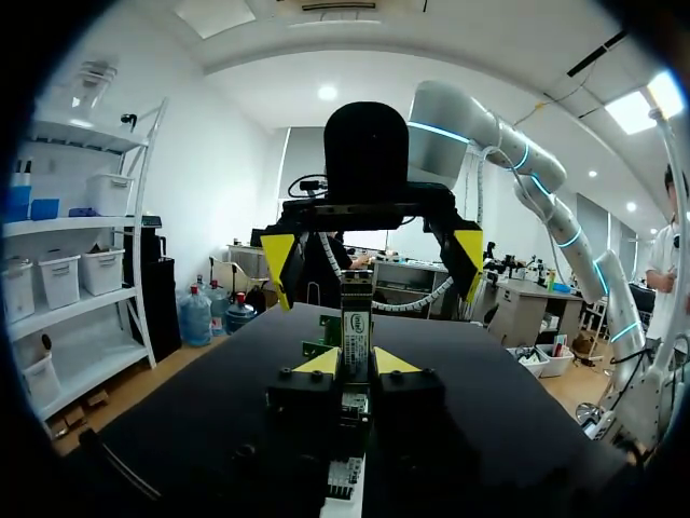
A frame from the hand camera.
Q1. What's the z-distance of the module seen at (x=356, y=313) from the camera?
A1. Roughly 0.11 metres.

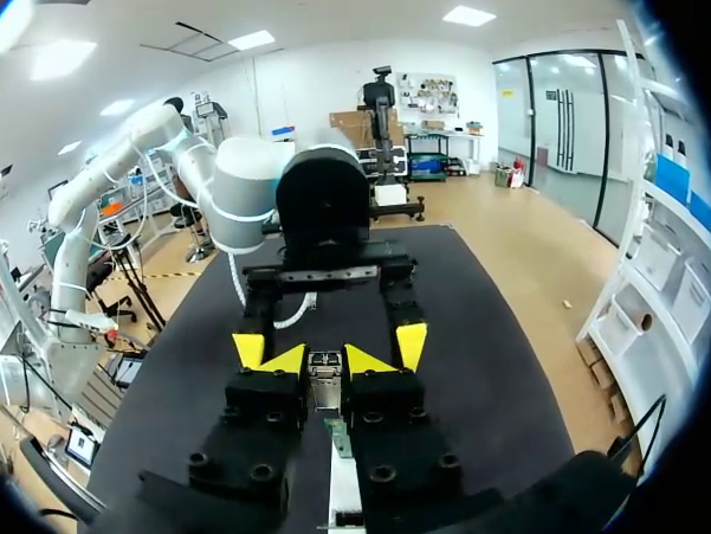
Q2. What's the z-distance of the module seen at (x=325, y=379) from the camera?
A2. Roughly 0.11 metres.

